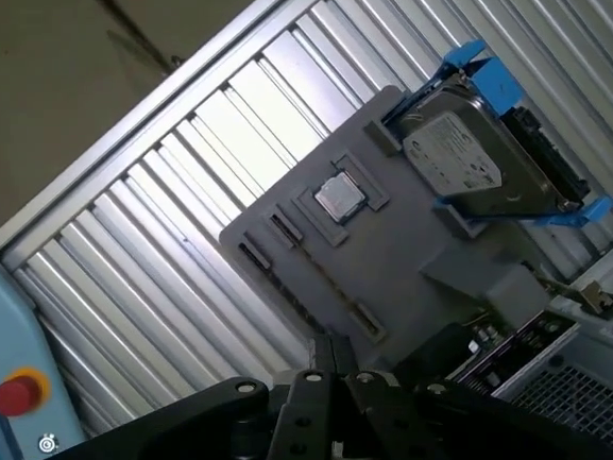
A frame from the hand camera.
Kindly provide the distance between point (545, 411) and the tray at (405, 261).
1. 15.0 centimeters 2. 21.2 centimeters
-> 1.
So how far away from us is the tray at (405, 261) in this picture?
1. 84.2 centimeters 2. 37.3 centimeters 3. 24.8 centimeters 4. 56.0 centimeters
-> 2.
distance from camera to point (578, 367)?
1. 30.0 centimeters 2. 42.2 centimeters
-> 1.
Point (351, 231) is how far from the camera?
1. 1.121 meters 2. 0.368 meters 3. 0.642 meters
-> 2.
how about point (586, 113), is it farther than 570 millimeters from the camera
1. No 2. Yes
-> 1.
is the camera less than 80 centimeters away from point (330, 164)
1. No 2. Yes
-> 2.
